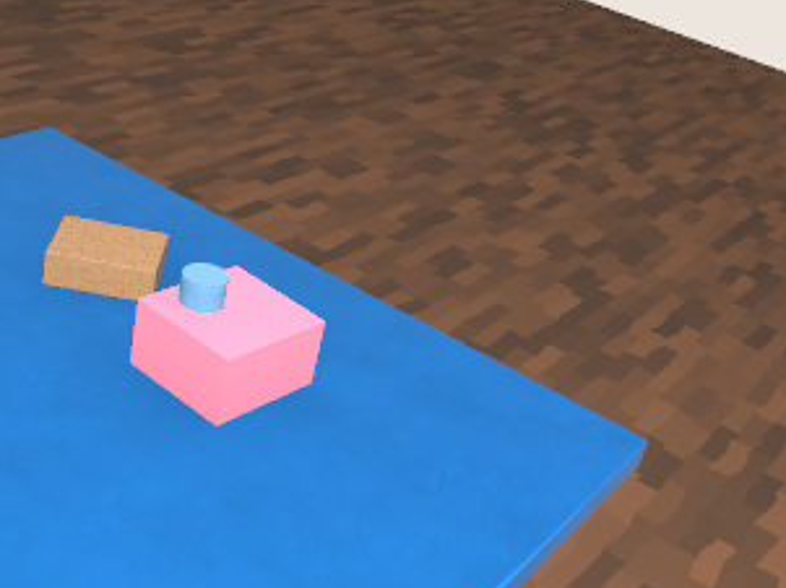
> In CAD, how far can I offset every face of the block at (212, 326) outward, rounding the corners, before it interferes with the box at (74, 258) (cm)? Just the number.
6
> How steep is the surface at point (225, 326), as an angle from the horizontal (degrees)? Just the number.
0
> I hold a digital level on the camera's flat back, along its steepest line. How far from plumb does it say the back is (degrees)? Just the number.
28
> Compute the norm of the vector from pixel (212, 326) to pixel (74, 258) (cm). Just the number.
17
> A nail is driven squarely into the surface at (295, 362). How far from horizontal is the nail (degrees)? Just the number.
0
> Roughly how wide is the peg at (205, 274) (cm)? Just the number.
4
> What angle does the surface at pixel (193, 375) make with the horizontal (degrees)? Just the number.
90
